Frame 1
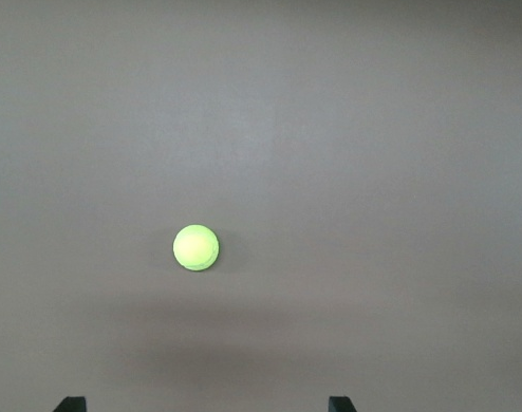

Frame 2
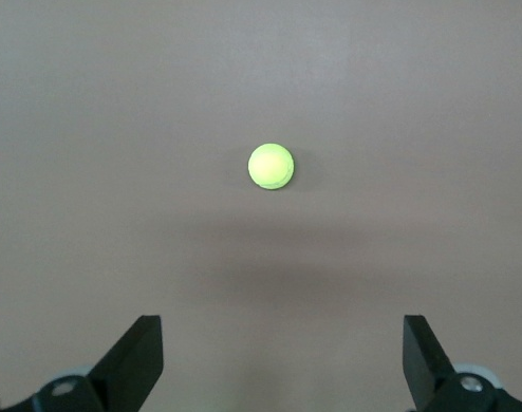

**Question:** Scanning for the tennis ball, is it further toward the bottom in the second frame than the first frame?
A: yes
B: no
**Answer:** B

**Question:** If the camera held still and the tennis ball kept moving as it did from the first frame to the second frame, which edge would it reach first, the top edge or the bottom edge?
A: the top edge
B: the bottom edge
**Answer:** A

